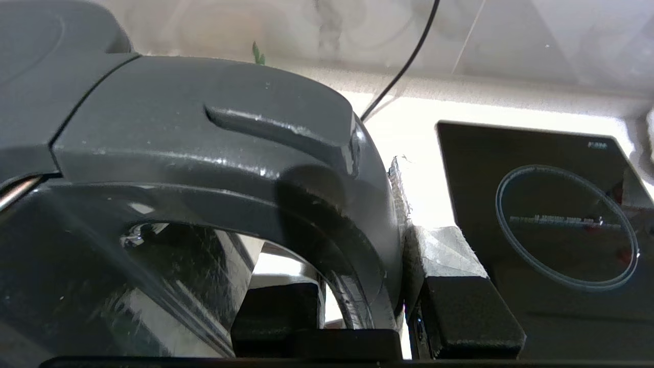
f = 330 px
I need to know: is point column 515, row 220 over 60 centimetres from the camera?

no

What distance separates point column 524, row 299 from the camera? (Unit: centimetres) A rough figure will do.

Measured from the camera, point column 524, row 299 is 39 centimetres away.

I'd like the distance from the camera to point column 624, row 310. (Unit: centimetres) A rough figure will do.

Point column 624, row 310 appears at a camera distance of 39 centimetres.

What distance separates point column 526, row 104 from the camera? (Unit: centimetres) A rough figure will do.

The estimated depth of point column 526, row 104 from the camera is 57 centimetres.

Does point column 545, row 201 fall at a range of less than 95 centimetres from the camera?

yes

